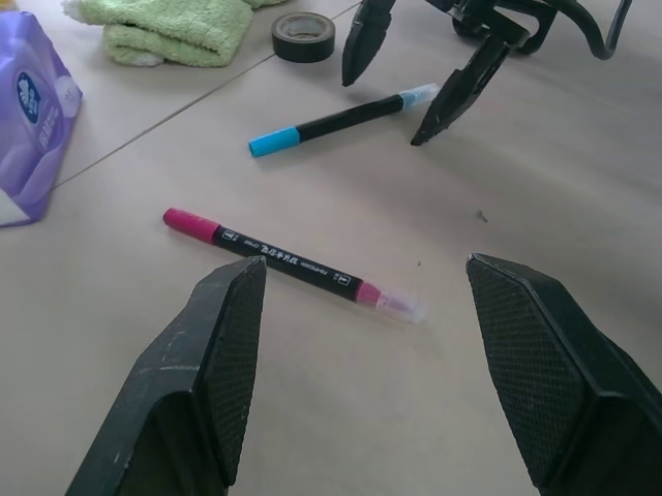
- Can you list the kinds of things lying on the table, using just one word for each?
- markers, tape, towel, wipes
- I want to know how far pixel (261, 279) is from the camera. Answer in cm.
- 9.6 cm
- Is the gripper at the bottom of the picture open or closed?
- The gripper is open.
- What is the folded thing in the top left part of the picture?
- a green towel
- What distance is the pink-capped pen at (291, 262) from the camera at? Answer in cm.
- 19.5 cm
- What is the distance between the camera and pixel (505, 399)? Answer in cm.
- 8.2 cm
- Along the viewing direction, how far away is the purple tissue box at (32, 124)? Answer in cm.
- 21.3 cm
